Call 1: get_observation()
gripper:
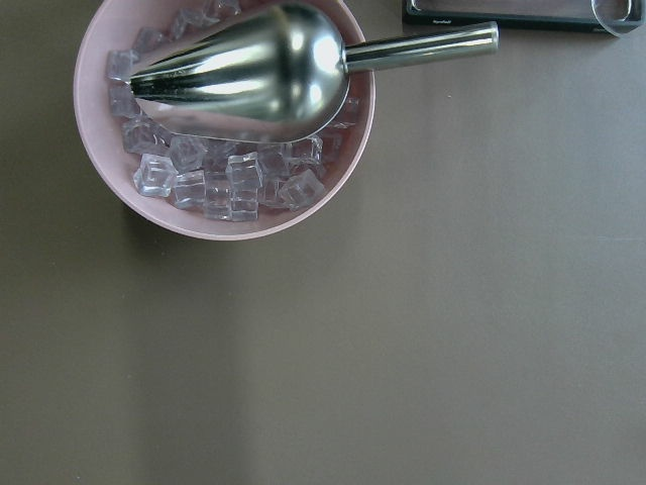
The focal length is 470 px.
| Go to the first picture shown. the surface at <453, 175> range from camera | 42.0 centimetres |
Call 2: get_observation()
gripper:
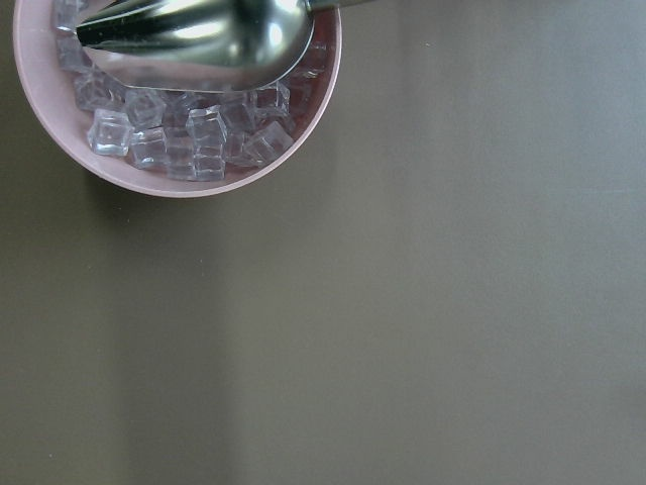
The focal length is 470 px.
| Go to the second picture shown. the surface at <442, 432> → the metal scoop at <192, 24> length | 36.9 centimetres |
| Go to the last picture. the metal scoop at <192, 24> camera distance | 28.4 centimetres |
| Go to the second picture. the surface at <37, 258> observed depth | 38.0 centimetres |
